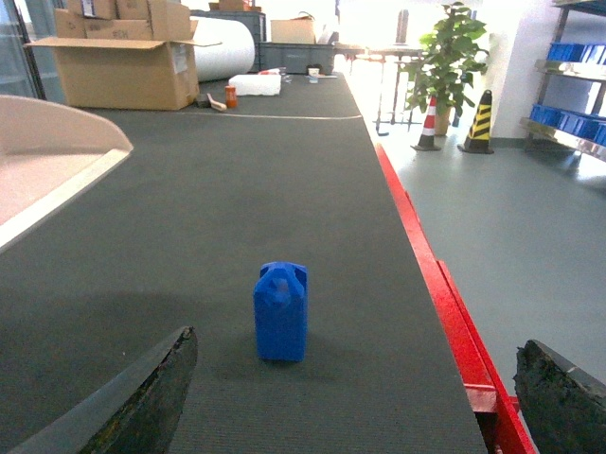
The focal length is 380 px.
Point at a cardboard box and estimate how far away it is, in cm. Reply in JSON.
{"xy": [68, 23], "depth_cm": 142.7}
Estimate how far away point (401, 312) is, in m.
0.44
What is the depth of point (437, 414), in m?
0.32
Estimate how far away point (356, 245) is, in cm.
58.4
